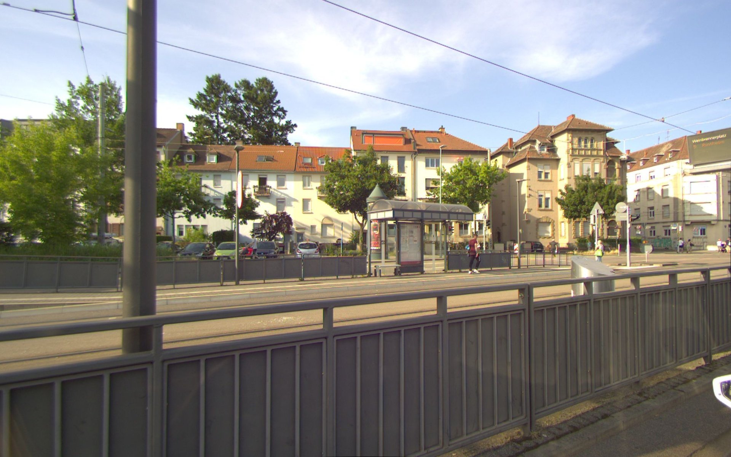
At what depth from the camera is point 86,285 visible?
35.1 ft

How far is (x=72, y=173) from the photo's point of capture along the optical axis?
1962 cm

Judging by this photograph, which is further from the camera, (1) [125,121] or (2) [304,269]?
(2) [304,269]

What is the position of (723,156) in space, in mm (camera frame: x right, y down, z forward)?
(7078, -1428, 7462)

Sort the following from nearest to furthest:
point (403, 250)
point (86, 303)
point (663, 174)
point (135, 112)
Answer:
point (135, 112) → point (86, 303) → point (403, 250) → point (663, 174)

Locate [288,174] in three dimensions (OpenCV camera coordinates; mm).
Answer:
(-10265, -7014, 48065)

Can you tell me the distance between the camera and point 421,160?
49851mm

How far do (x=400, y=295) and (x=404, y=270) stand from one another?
244 inches

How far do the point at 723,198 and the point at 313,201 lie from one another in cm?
6551

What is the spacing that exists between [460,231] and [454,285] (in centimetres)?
3737

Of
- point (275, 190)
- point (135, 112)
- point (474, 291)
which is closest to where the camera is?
point (135, 112)

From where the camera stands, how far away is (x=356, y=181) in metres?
35.8

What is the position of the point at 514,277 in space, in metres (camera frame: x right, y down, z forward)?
(5.87, 1.76, 15.01)

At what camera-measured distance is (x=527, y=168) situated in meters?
51.6

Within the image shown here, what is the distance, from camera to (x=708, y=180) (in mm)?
59369

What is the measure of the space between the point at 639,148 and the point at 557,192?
3866 centimetres

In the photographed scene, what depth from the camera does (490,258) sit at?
63.3ft

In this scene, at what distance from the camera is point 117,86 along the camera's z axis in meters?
1.33

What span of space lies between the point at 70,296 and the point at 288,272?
21.0 feet

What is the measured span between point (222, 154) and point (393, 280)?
43209 mm

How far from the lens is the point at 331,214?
159 feet

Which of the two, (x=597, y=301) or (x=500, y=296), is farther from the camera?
(x=500, y=296)
